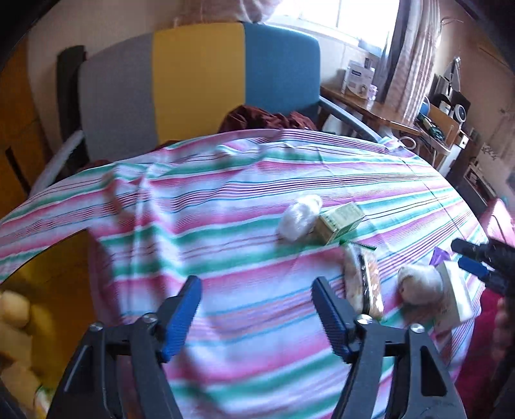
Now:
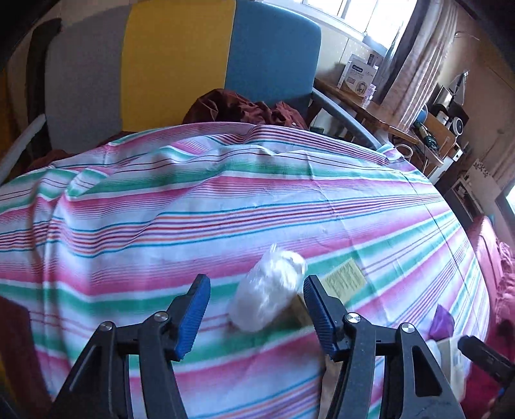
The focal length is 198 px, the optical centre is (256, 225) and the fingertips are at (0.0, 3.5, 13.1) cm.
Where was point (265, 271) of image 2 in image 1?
[298, 201]
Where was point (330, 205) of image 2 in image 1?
[337, 178]
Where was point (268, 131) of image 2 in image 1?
[288, 133]
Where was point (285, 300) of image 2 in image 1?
[312, 217]
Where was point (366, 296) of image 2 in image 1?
[369, 232]
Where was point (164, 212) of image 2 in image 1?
[230, 181]
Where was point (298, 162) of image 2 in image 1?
[311, 152]
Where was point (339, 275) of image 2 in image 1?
[344, 209]
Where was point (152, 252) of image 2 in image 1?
[224, 203]
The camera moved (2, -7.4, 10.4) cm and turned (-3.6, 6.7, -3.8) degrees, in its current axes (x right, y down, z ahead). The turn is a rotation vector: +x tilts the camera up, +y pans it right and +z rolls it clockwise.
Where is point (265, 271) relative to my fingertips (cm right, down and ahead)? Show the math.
In image 1: (298, 201)
Lens distortion: small
Without the rotation = (298, 201) rotated by (3.6, -6.7, 3.8) degrees = (276, 191)
Disparity in y = 191 - 271 = -80 px
Pixels from centre = 191 - 225 = -34 px
Depth = (focal length · move down - pixels from centre · move ahead) / disparity = (198 · (-7.4) - (-34) · 10.4) / (-80) = (-1465.2 - (-353.6)) / (-80) = -1111.6 / (-80) = 13.9 cm
Right of the camera = (x - centre x) · depth / focal length = (265 - 256) · 13.9 / 198 = 0.6 cm
Down from the camera = (y - centre y) · depth / focal length = (271 - 225) · 13.9 / 198 = 3.2 cm
Offset = (right, down, depth) - fingertips = (0.6, 3.2, 13.9) - (0.0, 3.5, 13.1) = (0.6, -0.3, 0.8) cm
Between the fingers? maybe
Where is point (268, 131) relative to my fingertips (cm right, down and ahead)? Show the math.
In image 1: (288, 133)
Lens distortion: too large to triangulate
Estimated depth ≈ 27.1 cm
Right of the camera ≈ 1.9 cm
Down from the camera ≈ -13.9 cm
Offset = (right, down, depth) - fingertips = (1.9, -13.9, 27.1) - (0.0, 3.5, 13.1) = (1.9, -17.4, 14.0) cm
Between the fingers? no
